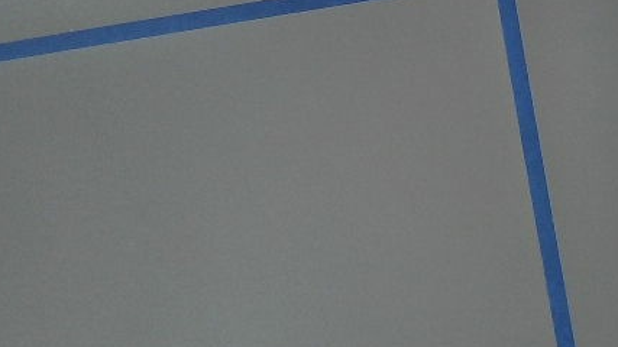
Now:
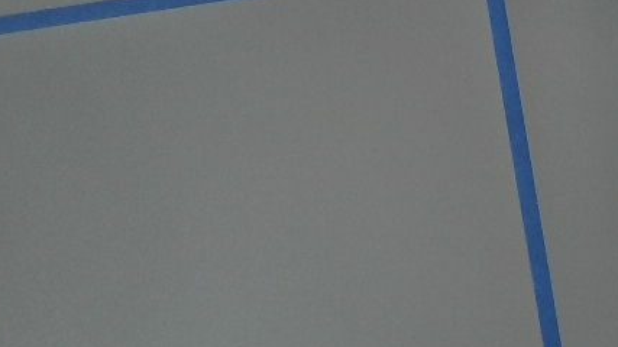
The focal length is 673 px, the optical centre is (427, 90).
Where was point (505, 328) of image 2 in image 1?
[522, 343]
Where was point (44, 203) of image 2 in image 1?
[69, 220]
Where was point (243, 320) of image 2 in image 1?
[264, 334]
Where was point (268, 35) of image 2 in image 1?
[285, 54]
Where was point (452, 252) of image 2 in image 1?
[468, 267]
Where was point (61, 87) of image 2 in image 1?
[85, 107]
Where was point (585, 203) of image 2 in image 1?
[600, 218]
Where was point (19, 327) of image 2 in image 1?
[47, 341]
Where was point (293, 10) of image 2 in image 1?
[309, 30]
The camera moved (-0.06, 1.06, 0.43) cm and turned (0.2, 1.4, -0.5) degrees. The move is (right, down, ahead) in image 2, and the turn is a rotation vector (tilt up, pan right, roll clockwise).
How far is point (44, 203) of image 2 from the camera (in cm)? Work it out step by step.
In image 1: (69, 220)
Lens distortion: small
With the camera's turn undone = (69, 220) rotated by (-0.2, -1.4, 0.5) degrees = (46, 221)
Shift in y = 221 - 203 = 18 px
Pixels from centre = 221 - 90 = 131 px
Depth = (focal length * move down - pixels from centre * move ahead) / shift = (673 * 1.06 - 131 * 0.43) / 18 = (713.38 - 56.33) / 18 = 657.05 / 18 = 36.5 cm
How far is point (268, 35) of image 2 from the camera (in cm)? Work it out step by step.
In image 1: (285, 54)
Lens distortion: small
With the camera's turn undone = (285, 54) rotated by (-0.2, -1.4, 0.5) degrees = (268, 55)
Shift in y = 55 - 35 = 20 px
Pixels from centre = 55 - 90 = -35 px
Depth = (focal length * move down - pixels from centre * move ahead) / shift = (673 * 1.06 - (-35) * 0.43) / 20 = (713.38 - (-15.05)) / 20 = 728.43 / 20 = 36.4 cm
